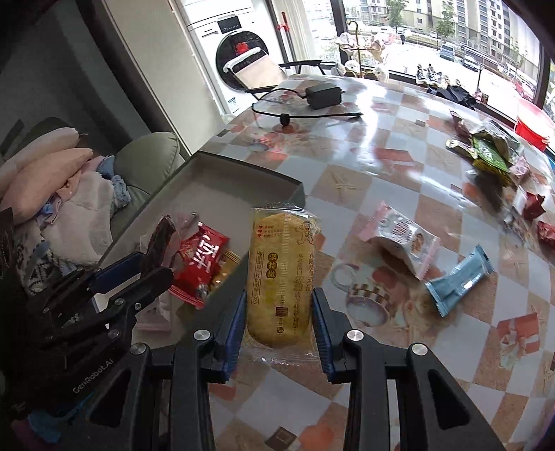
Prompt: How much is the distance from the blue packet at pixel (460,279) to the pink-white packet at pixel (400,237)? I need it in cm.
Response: 7.8 cm

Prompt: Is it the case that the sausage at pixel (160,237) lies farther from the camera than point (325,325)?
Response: yes

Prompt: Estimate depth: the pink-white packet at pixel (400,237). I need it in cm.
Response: 18.5 cm

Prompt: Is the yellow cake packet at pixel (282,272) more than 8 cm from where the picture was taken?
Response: yes

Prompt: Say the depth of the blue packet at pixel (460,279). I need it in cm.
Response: 14.9 cm

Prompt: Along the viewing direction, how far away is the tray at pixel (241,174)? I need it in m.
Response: 0.291 m

